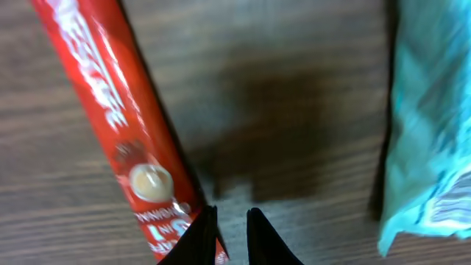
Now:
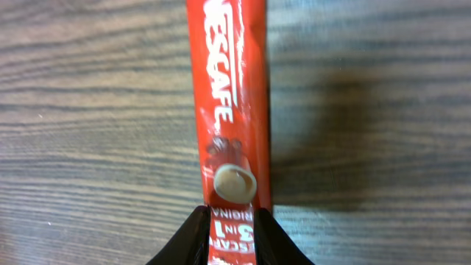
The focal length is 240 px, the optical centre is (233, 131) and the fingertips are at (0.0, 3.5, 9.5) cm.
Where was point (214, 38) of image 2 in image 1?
[77, 47]
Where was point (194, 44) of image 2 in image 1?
[62, 56]
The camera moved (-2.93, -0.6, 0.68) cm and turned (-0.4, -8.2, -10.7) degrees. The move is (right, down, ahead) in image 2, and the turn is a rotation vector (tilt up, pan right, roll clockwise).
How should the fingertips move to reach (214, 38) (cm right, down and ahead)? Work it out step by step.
Same point in image 1: (77, 47)
Lens distortion: small
Corrected for the turn = (77, 47) rotated by (0.4, 8.2, 10.7) degrees = (138, 29)
Shift in x = 138 - 214 = -76 px
Pixels from centre = 138 - 233 = -95 px
Depth = (focal length · move right - pixels from centre · move ahead) / shift = (240 · (-2.93) - (-95) · 0.68) / (-76) = (-703.2 - (-64.6)) / (-76) = -638.6 / (-76) = 8.4 cm
Right of the camera = (x - centre x) · depth / focal length = (214 - 233) · 8.4 / 240 = -0.7 cm
Down from the camera = (y - centre y) · depth / focal length = (38 - 131) · 8.4 / 240 = -3.3 cm
Offset = (right, down, depth) - fingertips = (-0.7, -3.3, 8.4) - (0.0, 3.5, 9.5) = (-0.7, -6.8, -1.1) cm
If I closed now, would that point be between the fingertips? no
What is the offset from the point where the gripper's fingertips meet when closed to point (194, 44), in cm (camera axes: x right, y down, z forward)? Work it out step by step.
Same point in image 1: (62, 56)
Lens distortion: small
Corrected for the turn = (62, 56) rotated by (0.4, 8.2, 10.7) degrees = (124, 35)
Shift in x = 124 - 194 = -70 px
Pixels from centre = 124 - 233 = -109 px
Depth = (focal length · move right - pixels from centre · move ahead) / shift = (240 · (-2.93) - (-109) · 0.68) / (-70) = (-703.2 - (-74.12)) / (-70) = -629.08 / (-70) = 9.0 cm
Right of the camera = (x - centre x) · depth / focal length = (194 - 233) · 9.0 / 240 = -1.5 cm
Down from the camera = (y - centre y) · depth / focal length = (44 - 131) · 9.0 / 240 = -3.3 cm
Offset = (right, down, depth) - fingertips = (-1.5, -3.3, 9.0) - (0.0, 3.5, 9.5) = (-1.5, -6.8, -0.5) cm
If I closed now, would that point be between the fingertips? no
